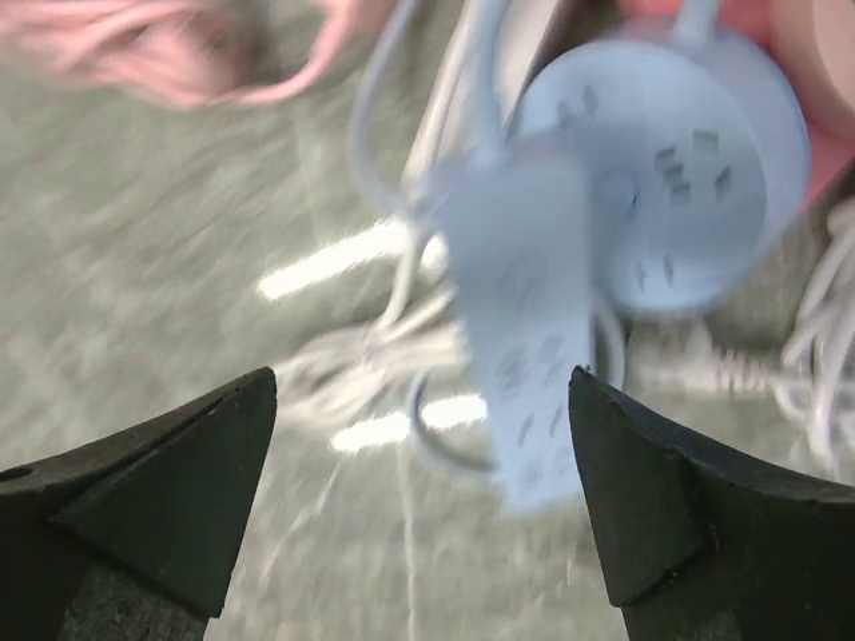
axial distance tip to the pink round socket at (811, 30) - 0.07 metres
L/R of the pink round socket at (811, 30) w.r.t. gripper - right
